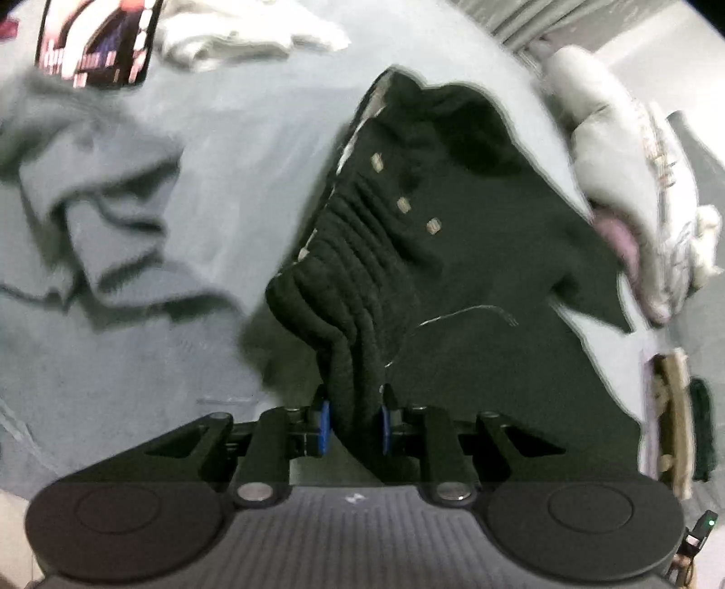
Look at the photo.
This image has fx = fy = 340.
Measure how much further back point 318,94 is relative to point 306,567. No need to be exact. 23 cm.
Which of these is closer to the viewer: point 625,202 or point 246,261? Point 246,261.
Between point 157,336 and point 546,127, which is nearer the lens? Point 157,336.
